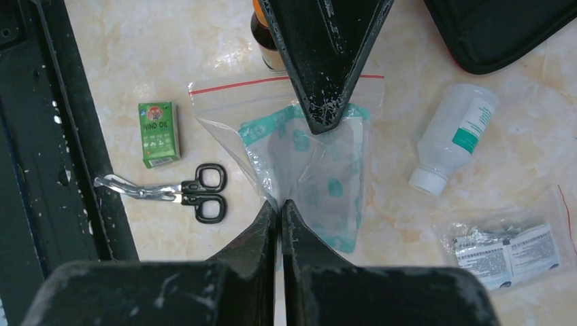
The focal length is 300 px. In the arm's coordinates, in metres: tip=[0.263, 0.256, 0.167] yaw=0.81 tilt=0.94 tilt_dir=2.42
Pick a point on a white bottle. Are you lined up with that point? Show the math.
White bottle: at (469, 103)
Going straight down, the gripper lands at: (290, 195)
Offset right in the image ≈ 0.155 m
Offset up in the image ≈ 0.081 m
Image right, in the arm's axes = (cos(yaw), sin(yaw)) = (cos(0.81), sin(0.81)) = (0.689, 0.724)
Image up, in the arm's axes = (-sin(yaw), cos(yaw)) = (-0.724, 0.689)
Move = offset right × image right + offset up × image up = 0.155 × (0.689, 0.724) + 0.081 × (-0.724, 0.689) = (0.048, 0.168) m
New position = tip + move = (0.263, 0.256) + (0.048, 0.168) = (0.311, 0.424) m
Distance to move = √(0.048² + 0.168²) = 0.175 m
Lined up (within 0.02 m)? 0.175 ≥ 0.02, so no
